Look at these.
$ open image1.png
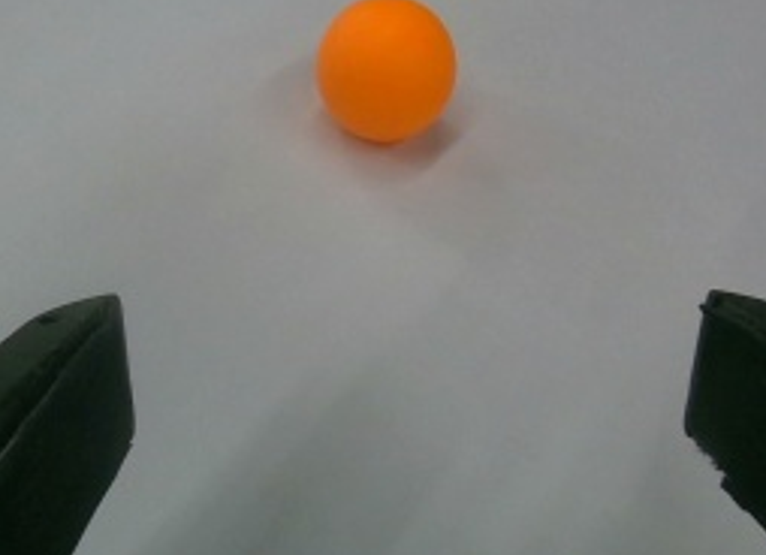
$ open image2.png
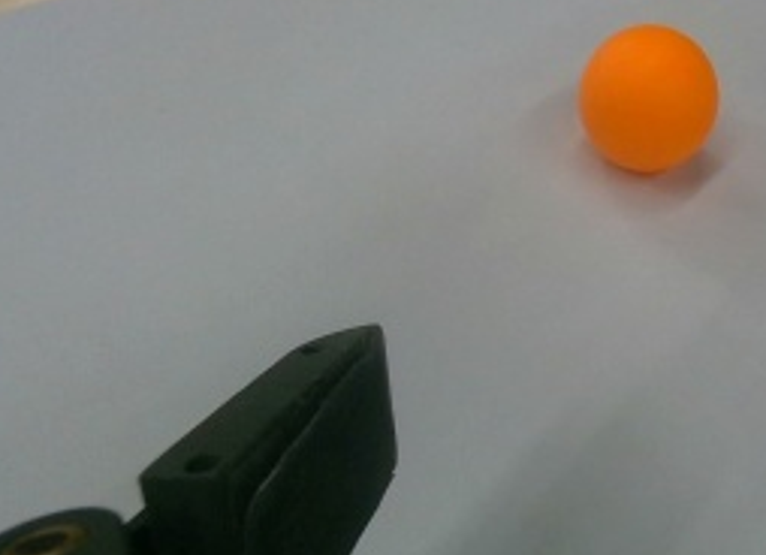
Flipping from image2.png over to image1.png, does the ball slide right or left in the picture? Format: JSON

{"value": "left"}

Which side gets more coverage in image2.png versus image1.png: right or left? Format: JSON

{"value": "left"}

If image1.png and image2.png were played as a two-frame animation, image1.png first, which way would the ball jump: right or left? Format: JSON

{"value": "right"}

